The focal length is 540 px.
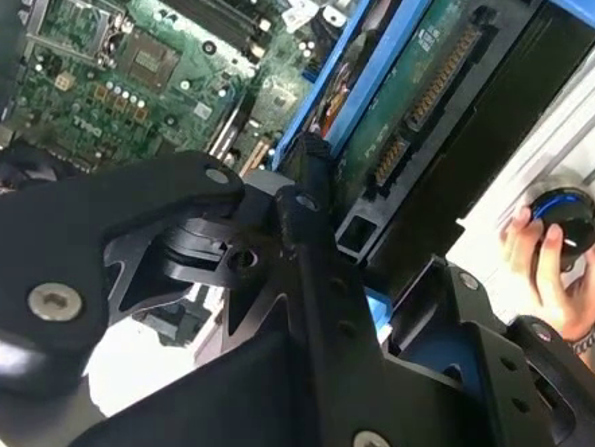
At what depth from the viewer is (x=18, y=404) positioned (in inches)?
2.56

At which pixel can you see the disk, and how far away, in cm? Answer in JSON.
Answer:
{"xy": [434, 77], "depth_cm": 11.4}

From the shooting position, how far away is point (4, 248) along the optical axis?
2.85 inches

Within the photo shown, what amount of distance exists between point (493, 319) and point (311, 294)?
5.1cm

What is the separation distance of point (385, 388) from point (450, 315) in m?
0.043

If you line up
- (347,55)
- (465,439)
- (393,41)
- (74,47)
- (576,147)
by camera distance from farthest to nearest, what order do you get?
(576,147) → (74,47) → (347,55) → (393,41) → (465,439)

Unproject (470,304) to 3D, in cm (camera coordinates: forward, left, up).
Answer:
(11.5, -3.8, -1.8)

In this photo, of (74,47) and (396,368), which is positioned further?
(74,47)

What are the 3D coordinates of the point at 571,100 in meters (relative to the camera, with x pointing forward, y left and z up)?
(0.454, -0.240, 0.108)

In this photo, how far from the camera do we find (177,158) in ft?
0.363

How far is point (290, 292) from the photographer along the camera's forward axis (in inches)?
3.54

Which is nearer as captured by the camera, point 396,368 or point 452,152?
point 396,368

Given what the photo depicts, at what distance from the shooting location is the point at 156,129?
478 mm

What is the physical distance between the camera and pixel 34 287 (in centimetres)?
6.9

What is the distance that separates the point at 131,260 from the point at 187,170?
0.022 m

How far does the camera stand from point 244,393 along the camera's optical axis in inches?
2.84

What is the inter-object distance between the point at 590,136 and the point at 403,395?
0.471 m

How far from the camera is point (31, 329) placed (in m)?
0.064
